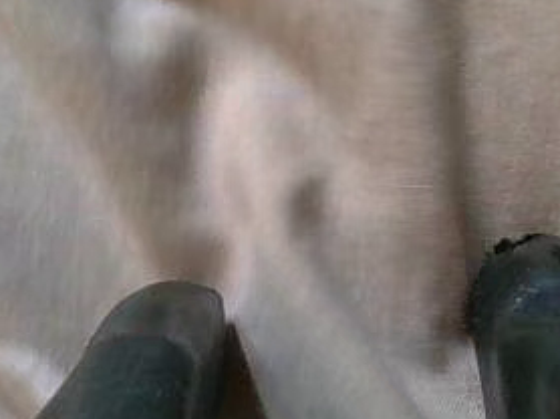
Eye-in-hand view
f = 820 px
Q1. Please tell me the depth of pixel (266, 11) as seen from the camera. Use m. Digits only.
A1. 0.101

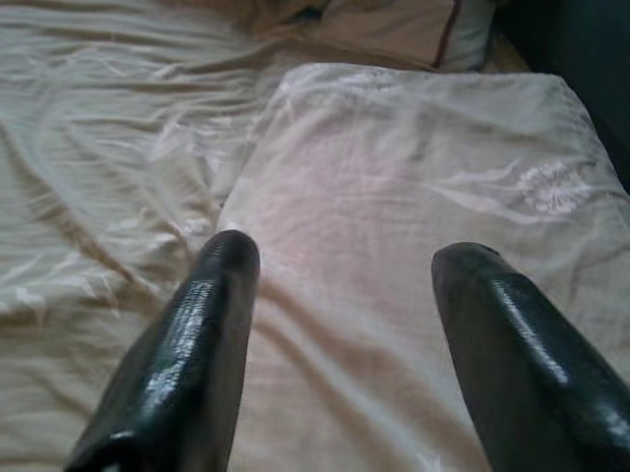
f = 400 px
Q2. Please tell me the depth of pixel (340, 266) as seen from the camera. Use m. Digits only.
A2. 0.281

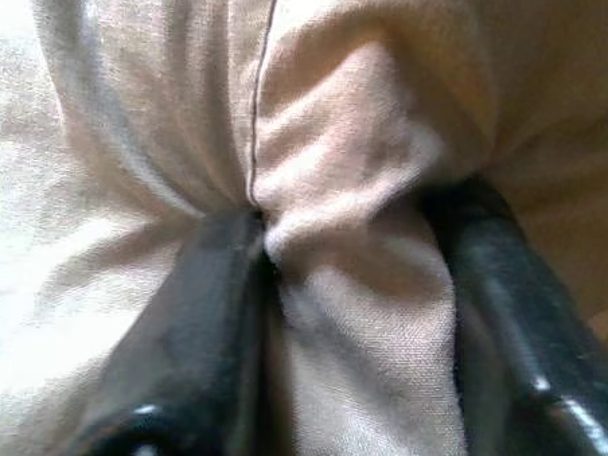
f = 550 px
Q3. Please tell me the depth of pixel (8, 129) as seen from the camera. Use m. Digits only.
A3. 0.102

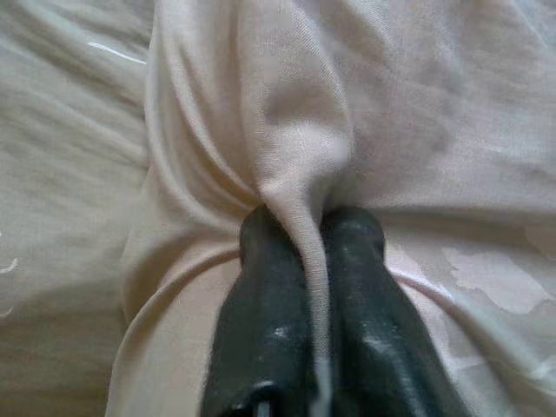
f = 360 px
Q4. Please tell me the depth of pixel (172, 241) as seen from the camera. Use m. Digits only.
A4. 0.119

